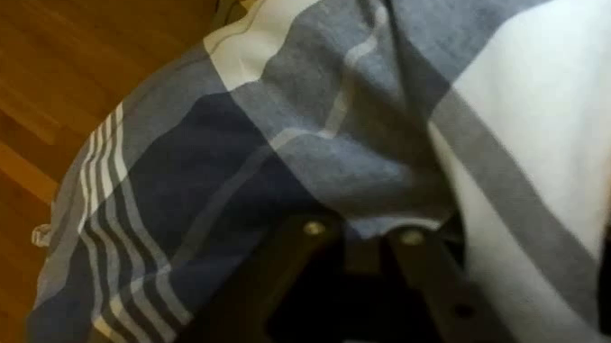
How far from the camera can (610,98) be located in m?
0.129

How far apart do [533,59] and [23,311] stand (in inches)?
69.55

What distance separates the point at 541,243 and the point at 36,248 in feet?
5.530

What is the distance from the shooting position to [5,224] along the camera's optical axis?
5.493ft

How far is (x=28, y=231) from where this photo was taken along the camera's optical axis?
1656 mm

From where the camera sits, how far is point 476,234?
128 millimetres

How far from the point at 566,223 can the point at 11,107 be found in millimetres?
1656

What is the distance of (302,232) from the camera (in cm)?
12.6

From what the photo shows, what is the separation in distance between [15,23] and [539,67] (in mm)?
1616

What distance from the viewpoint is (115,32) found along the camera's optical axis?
147.3 centimetres

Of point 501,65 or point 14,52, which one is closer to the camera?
point 501,65

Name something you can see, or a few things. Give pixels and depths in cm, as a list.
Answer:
- pillow (567, 110): 13.1 cm

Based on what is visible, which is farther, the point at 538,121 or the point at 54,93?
the point at 54,93

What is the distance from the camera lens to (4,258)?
1695 millimetres

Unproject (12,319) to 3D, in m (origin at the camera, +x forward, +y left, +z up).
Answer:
(1.722, 0.711, -0.359)

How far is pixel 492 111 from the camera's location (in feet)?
0.448

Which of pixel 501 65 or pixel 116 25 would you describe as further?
pixel 116 25

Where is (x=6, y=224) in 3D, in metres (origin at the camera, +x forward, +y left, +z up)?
(1.673, 0.708, -0.125)
